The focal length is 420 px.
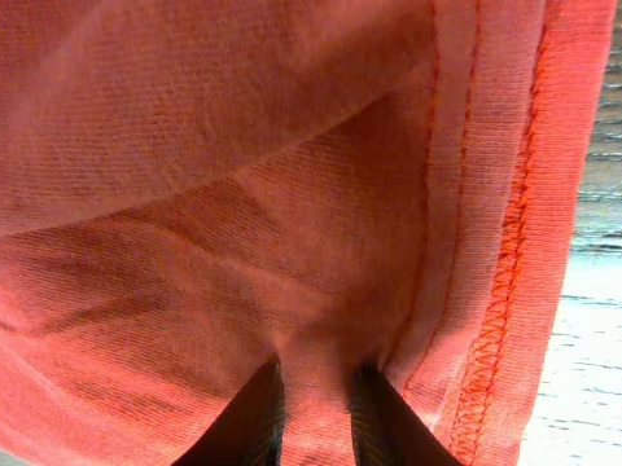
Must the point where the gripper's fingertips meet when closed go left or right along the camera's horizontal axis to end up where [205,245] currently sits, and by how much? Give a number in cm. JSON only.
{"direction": "left", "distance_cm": 2.5}

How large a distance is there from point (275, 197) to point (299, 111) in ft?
0.06

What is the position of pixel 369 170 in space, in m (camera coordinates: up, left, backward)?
(0.012, -0.011, -0.078)

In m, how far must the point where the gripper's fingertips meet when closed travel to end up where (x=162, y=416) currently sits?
0.05

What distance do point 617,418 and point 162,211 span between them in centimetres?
10.6

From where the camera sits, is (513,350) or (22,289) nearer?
(513,350)

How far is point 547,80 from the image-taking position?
0.07m

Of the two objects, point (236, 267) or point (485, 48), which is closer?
point (485, 48)

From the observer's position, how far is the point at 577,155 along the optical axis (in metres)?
0.07

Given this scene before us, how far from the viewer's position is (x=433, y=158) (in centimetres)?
7.5

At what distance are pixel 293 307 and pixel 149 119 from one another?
0.160 feet

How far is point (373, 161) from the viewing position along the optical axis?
78mm

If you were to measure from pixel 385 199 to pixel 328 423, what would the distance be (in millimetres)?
58

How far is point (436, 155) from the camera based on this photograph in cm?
7.5

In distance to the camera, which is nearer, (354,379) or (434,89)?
(434,89)

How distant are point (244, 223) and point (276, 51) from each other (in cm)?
3.4

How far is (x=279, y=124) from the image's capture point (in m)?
0.08

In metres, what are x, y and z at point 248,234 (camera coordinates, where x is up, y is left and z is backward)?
(0.000, 0.013, -0.089)

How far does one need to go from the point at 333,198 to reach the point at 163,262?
4.6cm

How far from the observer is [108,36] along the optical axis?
0.260 feet

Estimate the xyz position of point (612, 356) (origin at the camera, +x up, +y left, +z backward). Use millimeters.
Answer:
(-24, -59, -80)

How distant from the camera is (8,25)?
8.5cm

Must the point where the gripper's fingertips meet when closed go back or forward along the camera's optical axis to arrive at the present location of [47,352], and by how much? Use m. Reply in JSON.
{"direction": "forward", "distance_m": 0.021}

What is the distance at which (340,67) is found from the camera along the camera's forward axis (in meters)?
0.07

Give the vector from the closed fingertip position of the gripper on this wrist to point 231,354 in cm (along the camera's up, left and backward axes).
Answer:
(0.5, 2.0, -0.8)
